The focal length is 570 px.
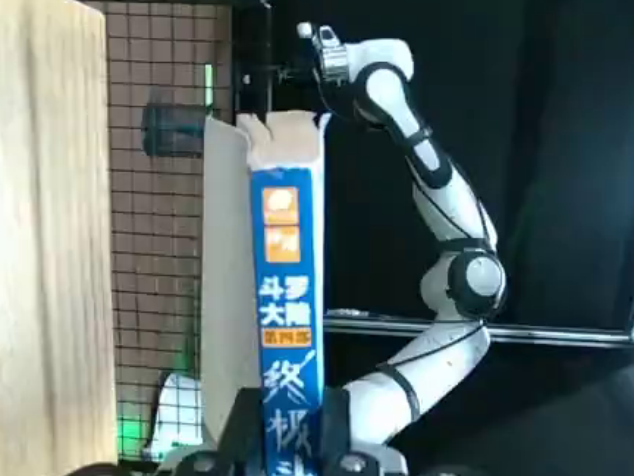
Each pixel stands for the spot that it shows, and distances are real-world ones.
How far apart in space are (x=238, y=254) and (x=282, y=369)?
4.1 centimetres

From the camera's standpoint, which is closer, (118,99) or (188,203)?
(118,99)

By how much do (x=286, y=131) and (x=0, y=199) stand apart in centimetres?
15.8

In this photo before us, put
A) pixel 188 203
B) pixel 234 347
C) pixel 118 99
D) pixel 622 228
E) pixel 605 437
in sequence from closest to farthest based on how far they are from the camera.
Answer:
pixel 234 347, pixel 118 99, pixel 188 203, pixel 605 437, pixel 622 228

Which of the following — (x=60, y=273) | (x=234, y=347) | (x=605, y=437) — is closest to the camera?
(x=234, y=347)

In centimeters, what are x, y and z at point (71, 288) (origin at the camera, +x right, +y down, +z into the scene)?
(-12.7, 2.6, 29.6)

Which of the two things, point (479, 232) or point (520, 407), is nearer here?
point (479, 232)

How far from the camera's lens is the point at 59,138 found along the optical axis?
0.906 feet

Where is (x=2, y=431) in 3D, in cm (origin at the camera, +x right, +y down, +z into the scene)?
(-13.2, 8.1, 24.0)

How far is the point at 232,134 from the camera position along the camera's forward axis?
0.15 metres

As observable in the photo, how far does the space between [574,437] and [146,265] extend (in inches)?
40.16

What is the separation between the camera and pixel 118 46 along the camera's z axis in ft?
2.48

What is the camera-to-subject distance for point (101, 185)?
33.0 cm

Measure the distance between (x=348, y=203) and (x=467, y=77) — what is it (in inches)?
17.01

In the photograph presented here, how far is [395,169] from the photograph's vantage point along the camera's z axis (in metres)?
1.46

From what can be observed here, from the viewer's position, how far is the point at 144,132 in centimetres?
84.7

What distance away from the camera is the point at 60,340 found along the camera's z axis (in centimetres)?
28.7

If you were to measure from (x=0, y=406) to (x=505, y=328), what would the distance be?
1.51 metres

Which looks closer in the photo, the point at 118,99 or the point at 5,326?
the point at 5,326

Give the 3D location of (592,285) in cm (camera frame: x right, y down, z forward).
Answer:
(74.6, 12.9, 152.7)

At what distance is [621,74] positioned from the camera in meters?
1.34

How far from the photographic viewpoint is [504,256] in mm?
1520

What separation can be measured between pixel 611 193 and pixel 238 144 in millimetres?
1509
